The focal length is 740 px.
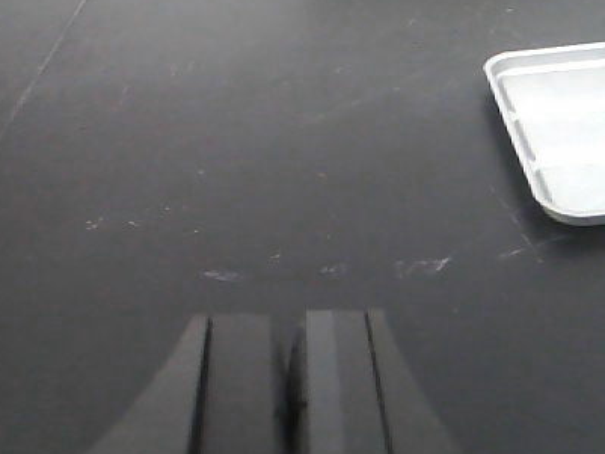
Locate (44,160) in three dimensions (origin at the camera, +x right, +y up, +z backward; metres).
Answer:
(-0.145, 0.037, -0.414)

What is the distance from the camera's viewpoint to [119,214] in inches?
14.47

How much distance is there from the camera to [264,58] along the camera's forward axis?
0.477m

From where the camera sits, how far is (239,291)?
0.316 metres

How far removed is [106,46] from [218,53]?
0.091 m

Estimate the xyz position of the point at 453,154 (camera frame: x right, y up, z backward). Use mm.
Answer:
(75, 36, -369)

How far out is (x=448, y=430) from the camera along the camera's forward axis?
25.0 centimetres

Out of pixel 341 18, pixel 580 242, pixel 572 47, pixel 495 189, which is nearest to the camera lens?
pixel 580 242

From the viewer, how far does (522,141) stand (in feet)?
1.192

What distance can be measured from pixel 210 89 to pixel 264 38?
0.071m

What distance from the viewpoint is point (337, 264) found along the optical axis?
0.320 meters

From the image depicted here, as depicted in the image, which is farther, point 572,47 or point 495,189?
point 572,47

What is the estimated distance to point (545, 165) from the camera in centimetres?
34.8

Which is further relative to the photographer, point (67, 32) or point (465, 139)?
point (67, 32)

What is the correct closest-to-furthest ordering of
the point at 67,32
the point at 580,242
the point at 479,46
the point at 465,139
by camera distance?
the point at 580,242 → the point at 465,139 → the point at 479,46 → the point at 67,32

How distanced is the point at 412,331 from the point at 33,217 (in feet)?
0.665

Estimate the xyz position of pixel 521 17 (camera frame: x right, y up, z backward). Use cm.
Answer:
(14.0, 13.4, -47.1)

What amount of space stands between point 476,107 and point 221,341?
1.055 ft

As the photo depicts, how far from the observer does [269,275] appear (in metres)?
0.321

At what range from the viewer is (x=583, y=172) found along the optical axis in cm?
34.2

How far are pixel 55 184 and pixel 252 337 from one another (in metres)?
0.318

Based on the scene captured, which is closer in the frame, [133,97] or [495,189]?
[495,189]

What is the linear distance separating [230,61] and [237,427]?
41.4 centimetres
